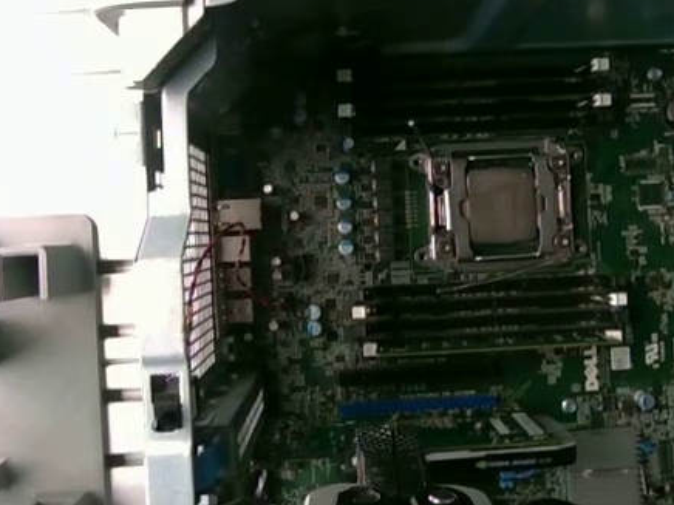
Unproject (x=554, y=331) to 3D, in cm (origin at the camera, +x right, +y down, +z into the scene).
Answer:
(12.7, 4.6, 35.8)

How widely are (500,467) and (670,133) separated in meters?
0.221

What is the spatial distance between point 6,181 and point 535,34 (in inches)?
12.95

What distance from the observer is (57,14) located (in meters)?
0.380

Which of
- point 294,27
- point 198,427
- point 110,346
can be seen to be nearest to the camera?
point 198,427

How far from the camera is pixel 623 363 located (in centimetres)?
36.2

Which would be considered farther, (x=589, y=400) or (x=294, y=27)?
(x=589, y=400)

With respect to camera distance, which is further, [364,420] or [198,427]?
[364,420]

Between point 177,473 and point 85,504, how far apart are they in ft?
0.661

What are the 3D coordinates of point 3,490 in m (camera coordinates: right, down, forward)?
(-0.201, 0.143, 0.380)

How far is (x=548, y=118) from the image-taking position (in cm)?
35.5

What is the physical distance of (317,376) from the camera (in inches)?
14.33

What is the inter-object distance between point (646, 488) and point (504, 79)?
0.843ft

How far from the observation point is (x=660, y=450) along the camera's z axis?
36.4 cm

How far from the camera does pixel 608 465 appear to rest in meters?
0.358

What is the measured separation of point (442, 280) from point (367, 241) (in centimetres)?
5.0

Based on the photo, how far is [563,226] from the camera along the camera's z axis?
1.165 feet

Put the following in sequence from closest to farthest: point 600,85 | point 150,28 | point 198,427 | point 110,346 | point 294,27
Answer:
point 150,28, point 198,427, point 294,27, point 600,85, point 110,346

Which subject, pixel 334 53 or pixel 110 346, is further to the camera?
pixel 110 346

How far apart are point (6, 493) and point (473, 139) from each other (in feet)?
1.154

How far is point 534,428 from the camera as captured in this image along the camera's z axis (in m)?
0.313

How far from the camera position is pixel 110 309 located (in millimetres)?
384

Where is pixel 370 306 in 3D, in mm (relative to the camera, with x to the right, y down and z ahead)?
(19, 30, 352)
